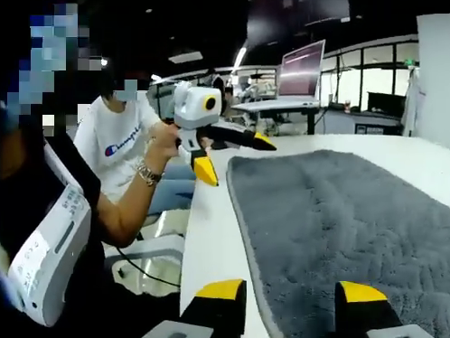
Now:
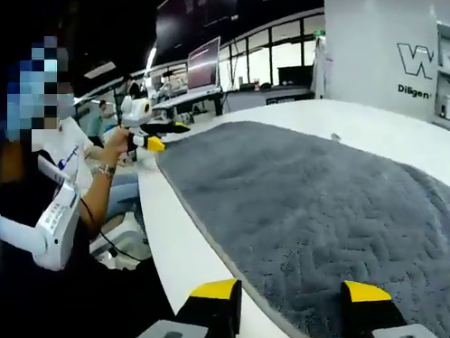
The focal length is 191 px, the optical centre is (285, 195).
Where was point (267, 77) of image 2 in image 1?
[357, 100]
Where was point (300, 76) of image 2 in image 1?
[392, 105]
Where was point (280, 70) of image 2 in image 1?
[371, 94]
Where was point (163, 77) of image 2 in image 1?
[250, 78]
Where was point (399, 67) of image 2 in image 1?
out of view
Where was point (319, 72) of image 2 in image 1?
[411, 105]
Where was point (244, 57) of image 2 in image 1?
[334, 75]
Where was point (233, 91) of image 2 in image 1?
[322, 108]
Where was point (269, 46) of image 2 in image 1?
[361, 68]
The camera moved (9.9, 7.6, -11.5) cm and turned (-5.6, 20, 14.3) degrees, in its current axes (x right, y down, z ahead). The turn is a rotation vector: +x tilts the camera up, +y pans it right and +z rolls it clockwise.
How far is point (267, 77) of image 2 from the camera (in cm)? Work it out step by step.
In image 1: (357, 100)
Lens distortion: too large to triangulate
Depth ≈ 404.1 cm
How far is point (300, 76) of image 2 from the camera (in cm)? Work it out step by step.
In image 1: (392, 105)
Lens distortion: too large to triangulate
Depth ≈ 313.5 cm
